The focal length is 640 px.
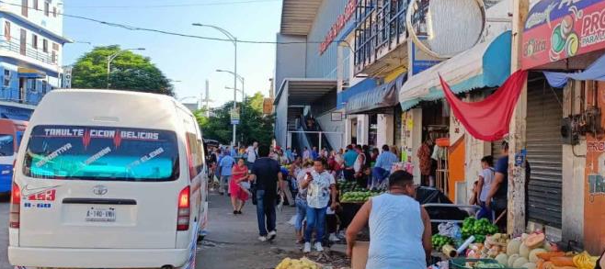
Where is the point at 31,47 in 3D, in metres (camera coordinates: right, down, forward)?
(-21.18, -6.84, 50.84)

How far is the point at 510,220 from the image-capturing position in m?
8.25

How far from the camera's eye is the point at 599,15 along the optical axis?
22.0 ft

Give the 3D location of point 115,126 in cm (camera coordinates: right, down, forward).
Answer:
(-213, -9, 736)

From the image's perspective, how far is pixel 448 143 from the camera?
14723mm

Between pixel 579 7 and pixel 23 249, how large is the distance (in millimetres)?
6697

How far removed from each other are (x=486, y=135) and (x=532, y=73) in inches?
75.5

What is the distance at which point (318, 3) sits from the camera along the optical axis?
46.8 m

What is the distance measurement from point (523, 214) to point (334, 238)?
168 inches

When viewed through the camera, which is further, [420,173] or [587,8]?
[420,173]

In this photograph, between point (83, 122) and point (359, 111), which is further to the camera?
point (359, 111)

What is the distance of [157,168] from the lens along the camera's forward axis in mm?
7255

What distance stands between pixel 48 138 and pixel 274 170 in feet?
15.1

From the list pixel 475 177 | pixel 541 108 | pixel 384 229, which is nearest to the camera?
pixel 384 229

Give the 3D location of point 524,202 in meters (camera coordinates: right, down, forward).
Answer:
(2.92, 0.89, 8.32)

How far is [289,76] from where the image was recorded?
5413 cm

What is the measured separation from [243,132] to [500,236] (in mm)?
41073

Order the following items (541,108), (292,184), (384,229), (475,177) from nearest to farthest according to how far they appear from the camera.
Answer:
(384,229) < (541,108) < (475,177) < (292,184)

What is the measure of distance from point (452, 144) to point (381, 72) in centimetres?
735

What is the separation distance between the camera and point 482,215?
1005cm

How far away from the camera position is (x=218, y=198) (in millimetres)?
20352

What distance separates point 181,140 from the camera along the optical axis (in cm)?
750

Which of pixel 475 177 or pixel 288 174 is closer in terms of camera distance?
pixel 475 177
